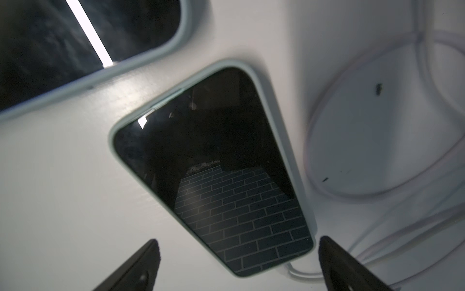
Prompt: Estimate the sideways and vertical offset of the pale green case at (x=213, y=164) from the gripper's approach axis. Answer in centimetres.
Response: 1.3 centimetres to the left, 3.7 centimetres up

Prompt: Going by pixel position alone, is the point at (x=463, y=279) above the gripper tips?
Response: no

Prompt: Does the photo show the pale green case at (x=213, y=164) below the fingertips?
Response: no

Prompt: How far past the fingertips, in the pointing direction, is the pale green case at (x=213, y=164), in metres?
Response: 0.022 metres

